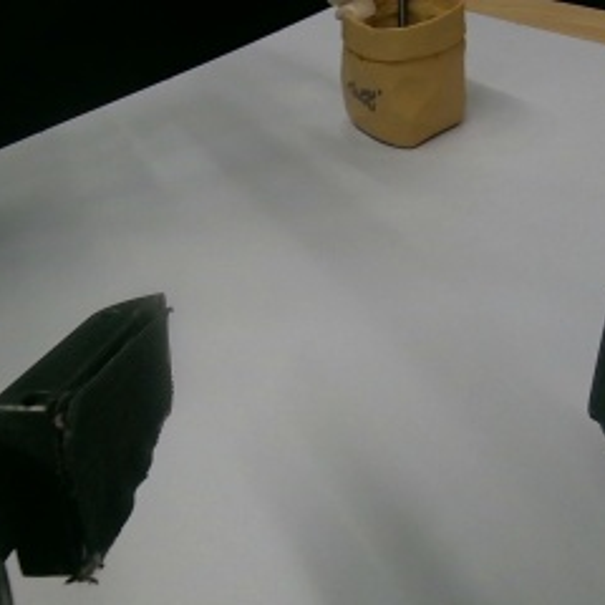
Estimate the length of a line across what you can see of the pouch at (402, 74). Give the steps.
Actual size ≈ 7.7 cm
Edge pixels: (341, 74), (465, 74)
Apparent size = 465 - 341 = 124 px
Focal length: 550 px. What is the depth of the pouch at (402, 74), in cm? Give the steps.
Distance from the camera = focal length * actual size / apparent size = 550 * 7.7 / 124 = 34.2 cm
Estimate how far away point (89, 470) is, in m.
0.071
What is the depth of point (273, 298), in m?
0.280
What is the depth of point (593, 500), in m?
0.182
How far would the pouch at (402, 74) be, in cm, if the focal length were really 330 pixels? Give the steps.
Distance from the camera = focal length * actual size / apparent size = 330 * 7.7 / 124 = 20.5 cm
